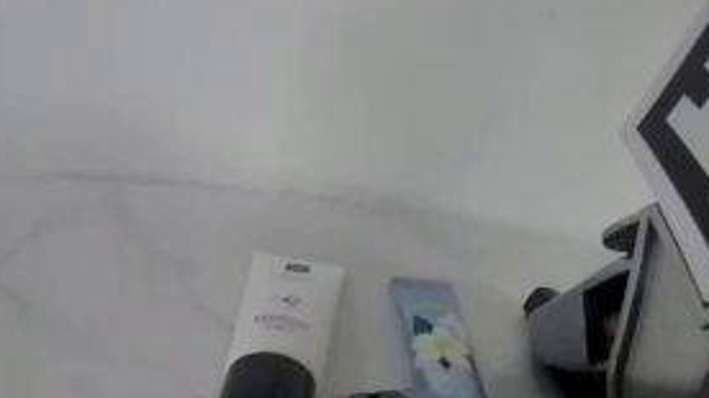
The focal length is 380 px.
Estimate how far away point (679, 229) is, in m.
0.072
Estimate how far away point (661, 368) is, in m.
0.069
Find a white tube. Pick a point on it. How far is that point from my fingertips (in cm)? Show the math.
Where the fingertips would meet: pixel (380, 382), depth ≈ 11.0 cm
White tube: pixel (276, 324), depth ≈ 14.3 cm
Forward = object depth − fingertip depth = 14.3 − 11.0 = 3.3 cm
Right of the fingertips ≈ -3.8 cm
Down from the fingertips ≈ -0.8 cm
Total distance = √(forward² + right² + down²) = √(3.3² + (-3.8)² + (-0.8)²) = 5.1 cm
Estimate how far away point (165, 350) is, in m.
0.151
